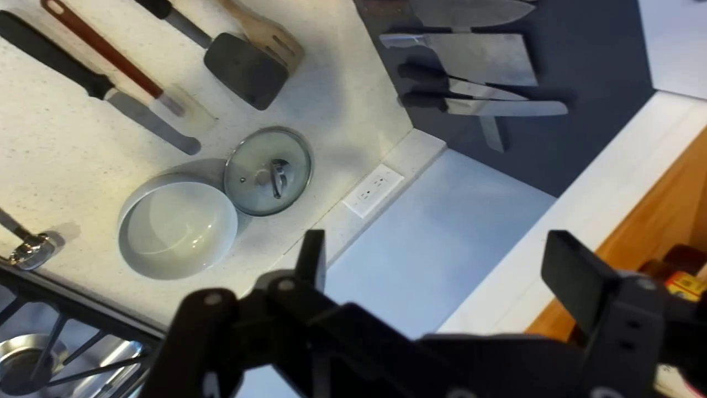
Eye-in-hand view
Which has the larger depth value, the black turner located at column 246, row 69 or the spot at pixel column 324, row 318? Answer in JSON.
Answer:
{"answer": "black turner located at column 246, row 69"}
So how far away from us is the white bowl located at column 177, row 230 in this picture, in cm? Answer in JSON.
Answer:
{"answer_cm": 66.3}
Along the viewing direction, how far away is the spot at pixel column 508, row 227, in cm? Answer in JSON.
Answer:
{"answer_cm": 70.2}
